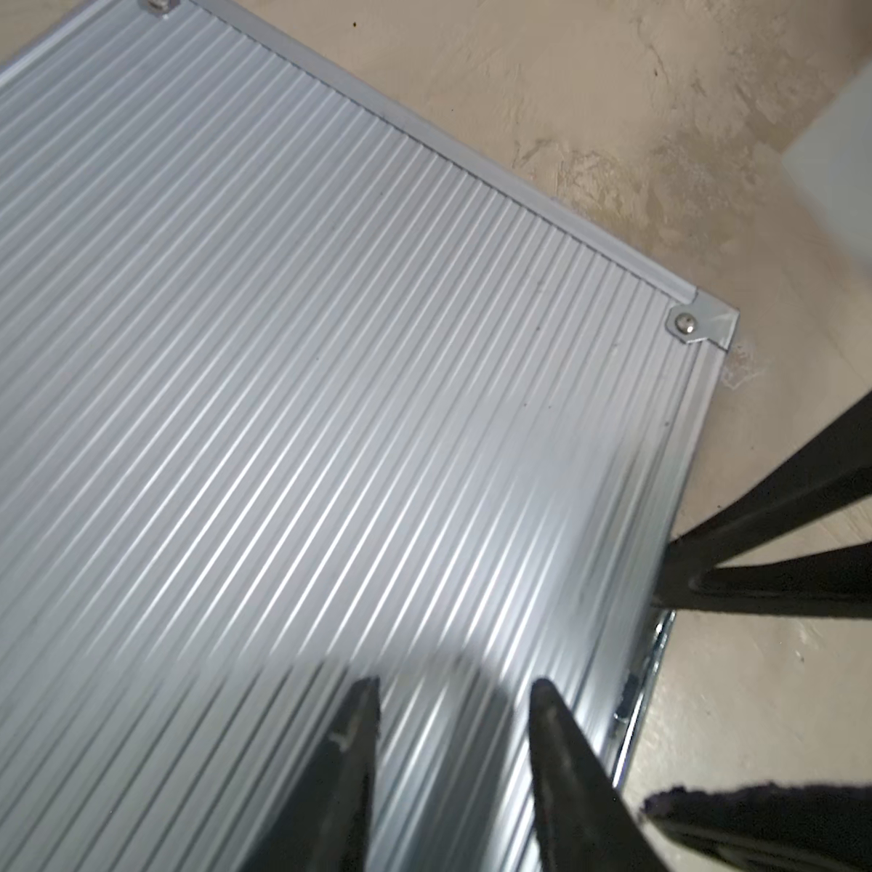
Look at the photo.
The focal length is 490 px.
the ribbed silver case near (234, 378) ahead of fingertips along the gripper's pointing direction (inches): 1.9
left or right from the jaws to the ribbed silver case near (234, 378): left
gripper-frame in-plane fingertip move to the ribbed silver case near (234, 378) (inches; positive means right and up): (-2.1, 1.7)
